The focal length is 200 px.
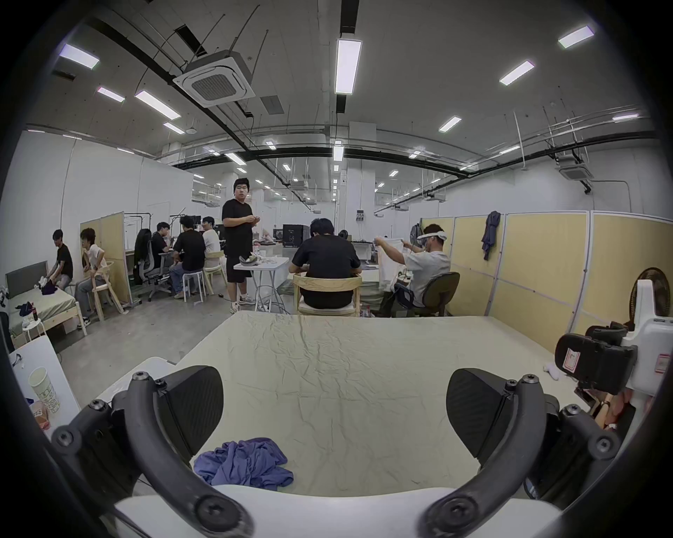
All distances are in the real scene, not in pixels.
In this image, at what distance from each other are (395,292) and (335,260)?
0.920 metres

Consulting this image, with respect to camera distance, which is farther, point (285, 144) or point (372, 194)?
point (372, 194)

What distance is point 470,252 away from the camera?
2095 millimetres

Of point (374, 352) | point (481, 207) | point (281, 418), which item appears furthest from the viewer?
point (481, 207)

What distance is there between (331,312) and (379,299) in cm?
97.0

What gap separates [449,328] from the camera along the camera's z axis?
3.747 ft

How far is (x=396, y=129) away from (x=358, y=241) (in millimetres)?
4715

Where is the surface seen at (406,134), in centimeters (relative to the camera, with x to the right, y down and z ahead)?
(276.2, -534.0, 638.0)

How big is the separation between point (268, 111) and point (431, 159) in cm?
608.5

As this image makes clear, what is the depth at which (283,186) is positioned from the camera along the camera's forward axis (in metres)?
7.805

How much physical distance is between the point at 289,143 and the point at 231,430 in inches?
293.87

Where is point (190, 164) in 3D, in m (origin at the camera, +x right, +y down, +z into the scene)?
(-5.439, -3.957, 5.443)

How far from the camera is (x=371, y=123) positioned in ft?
19.523

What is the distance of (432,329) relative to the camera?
1139mm

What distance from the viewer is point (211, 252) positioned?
2841 mm

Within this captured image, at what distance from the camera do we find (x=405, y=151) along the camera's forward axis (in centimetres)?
577.6

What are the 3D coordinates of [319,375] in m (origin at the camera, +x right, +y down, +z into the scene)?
(-0.070, 0.426, 0.729)

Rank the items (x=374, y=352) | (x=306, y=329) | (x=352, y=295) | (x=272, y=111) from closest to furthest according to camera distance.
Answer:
1. (x=374, y=352)
2. (x=306, y=329)
3. (x=352, y=295)
4. (x=272, y=111)

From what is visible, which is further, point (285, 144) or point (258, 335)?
point (285, 144)

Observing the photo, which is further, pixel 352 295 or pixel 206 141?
pixel 206 141

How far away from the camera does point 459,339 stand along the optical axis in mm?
996

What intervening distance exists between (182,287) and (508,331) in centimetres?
387.7

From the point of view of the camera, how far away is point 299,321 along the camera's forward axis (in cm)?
121.5
